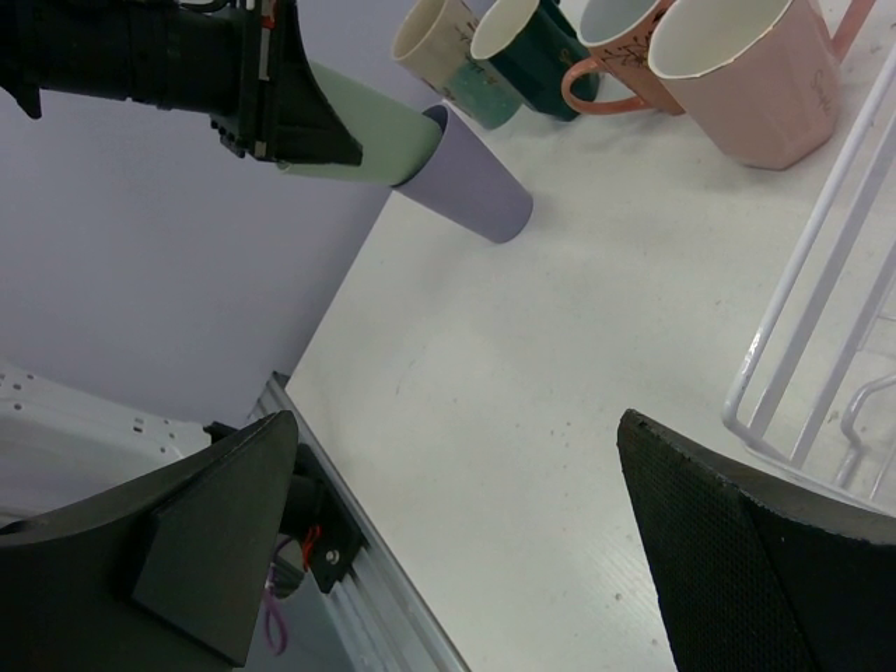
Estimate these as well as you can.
Prompt: Going by the photo, to move the dish rack at (816, 377) to where the dark green mug at (524, 38) is, would you go right or left?
Response: left

Prompt: The dish rack at (816, 377) won't move. To reach it, does the dark green mug at (524, 38) go up or down in the image?
Response: down

Prompt: Toward the dish rack at (816, 377): does the dark green mug at (524, 38) go closer to the camera or farther from the camera?
Response: closer

